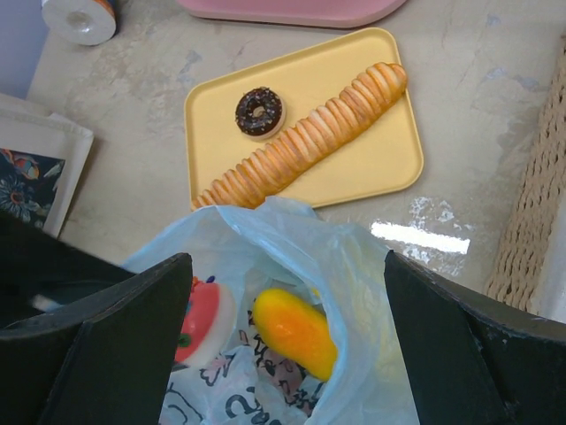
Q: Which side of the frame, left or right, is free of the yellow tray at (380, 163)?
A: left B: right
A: A: left
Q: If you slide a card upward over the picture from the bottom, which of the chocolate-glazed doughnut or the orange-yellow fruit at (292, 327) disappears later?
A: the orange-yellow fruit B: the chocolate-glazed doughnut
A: B: the chocolate-glazed doughnut
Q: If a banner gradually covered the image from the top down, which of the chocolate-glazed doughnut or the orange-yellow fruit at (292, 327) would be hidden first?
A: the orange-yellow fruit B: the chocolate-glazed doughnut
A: B: the chocolate-glazed doughnut
